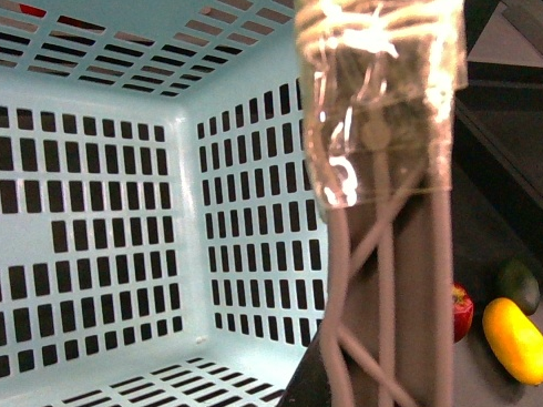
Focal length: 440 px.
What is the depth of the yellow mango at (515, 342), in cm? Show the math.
True size ≈ 6.8 cm
Opposite edges: (498, 357), (535, 326)
Size in pixels = √((535 - 498)² + (357 - 326)²) = 48 px
Distance = focal length × true size / size in pixels = 440 × 6.8 / 48 = 62.3 cm
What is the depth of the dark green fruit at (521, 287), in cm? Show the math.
True size ≈ 7.0 cm
Opposite edges: (499, 271), (539, 299)
Size in pixels = √((539 - 499)² + (299 - 271)²) = 49 px
Distance = focal length × true size / size in pixels = 440 × 7.0 / 49 = 62.9 cm
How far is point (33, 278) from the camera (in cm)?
27.4
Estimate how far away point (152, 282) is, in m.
0.319
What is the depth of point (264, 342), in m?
0.304
